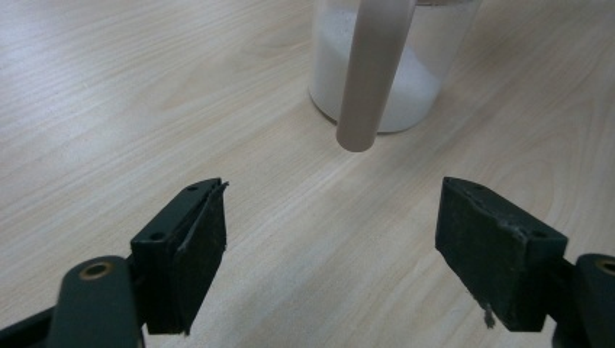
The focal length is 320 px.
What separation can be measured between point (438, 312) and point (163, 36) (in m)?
0.248

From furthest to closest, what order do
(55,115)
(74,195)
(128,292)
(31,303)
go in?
(55,115), (74,195), (31,303), (128,292)

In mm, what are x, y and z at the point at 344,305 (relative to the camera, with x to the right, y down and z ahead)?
(15, 52, 124)

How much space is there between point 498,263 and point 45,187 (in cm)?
18.5

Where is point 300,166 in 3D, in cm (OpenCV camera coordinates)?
(-0.3, -0.4, 16.5)

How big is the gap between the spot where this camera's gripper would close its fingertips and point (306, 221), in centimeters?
3.8

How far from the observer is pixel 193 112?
18.5 centimetres

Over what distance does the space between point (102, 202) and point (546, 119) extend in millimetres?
257

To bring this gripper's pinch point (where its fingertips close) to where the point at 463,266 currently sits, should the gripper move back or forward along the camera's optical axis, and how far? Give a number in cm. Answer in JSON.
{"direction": "back", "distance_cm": 3.1}

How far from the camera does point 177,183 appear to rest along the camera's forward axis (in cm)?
15.4

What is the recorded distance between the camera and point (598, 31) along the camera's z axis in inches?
10.71

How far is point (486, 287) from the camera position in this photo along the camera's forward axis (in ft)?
0.236

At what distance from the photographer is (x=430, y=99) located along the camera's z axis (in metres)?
0.175

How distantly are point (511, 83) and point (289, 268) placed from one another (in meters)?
0.204

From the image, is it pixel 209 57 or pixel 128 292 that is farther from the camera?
pixel 209 57

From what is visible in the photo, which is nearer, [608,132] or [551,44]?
[608,132]

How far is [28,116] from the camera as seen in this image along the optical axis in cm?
17.4

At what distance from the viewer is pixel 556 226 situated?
0.151m

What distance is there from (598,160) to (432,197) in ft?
0.352

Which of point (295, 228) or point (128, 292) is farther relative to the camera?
point (295, 228)

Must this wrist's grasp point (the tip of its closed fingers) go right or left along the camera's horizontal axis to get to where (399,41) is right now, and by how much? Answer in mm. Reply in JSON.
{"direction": "right", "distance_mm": 22}

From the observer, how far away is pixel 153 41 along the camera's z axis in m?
0.227

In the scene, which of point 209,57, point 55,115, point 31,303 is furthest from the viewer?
point 209,57

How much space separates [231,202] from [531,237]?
0.120m

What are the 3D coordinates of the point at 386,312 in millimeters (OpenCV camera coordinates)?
(32, 55, 123)

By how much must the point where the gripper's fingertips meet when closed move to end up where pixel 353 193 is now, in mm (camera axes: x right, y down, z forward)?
(13, 3, 44)

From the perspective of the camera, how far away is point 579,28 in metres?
0.275
